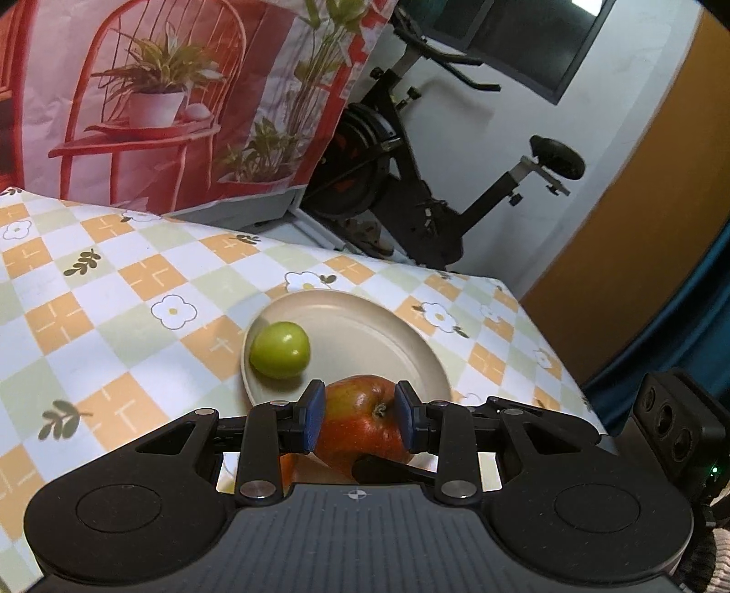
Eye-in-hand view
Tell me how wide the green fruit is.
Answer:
approx. 4.8 centimetres
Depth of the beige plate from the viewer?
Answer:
approx. 35.4 centimetres
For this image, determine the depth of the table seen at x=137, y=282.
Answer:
approx. 27.9 centimetres
